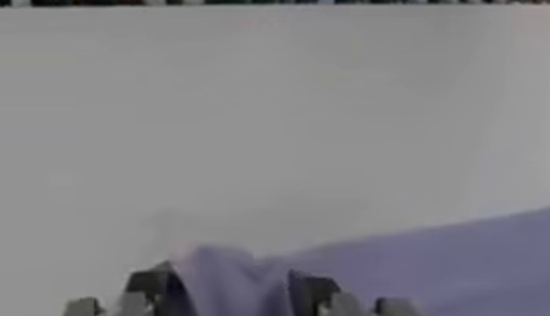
From where the picture was taken, pixel (x=404, y=132) is about 37.1 cm away.
As for pixel (x=482, y=109) and pixel (x=178, y=250), the farther away is pixel (x=482, y=109).
Between pixel (x=245, y=40) and pixel (x=270, y=130), the one that comes first in depth is pixel (x=270, y=130).
distance from pixel (x=404, y=132) to pixel (x=178, y=250) is roughly 17.5 cm
The depth of pixel (x=118, y=233) is 25.3 cm.
A straight line from pixel (x=245, y=40) to pixel (x=270, y=130) would be 11.2 cm long.
